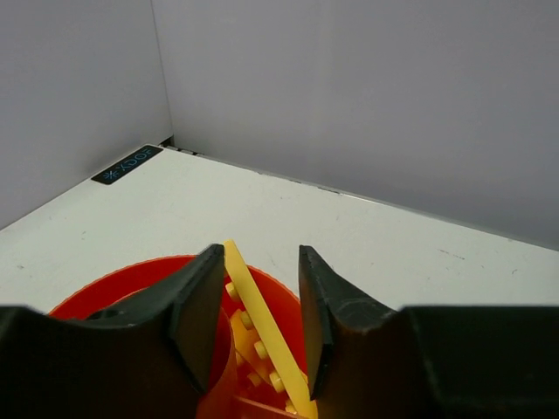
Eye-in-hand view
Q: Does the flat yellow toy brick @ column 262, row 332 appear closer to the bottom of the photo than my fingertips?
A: Yes
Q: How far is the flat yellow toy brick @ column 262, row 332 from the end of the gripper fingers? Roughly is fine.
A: Approximately 4 centimeters
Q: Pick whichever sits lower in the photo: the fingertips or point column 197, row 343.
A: Point column 197, row 343
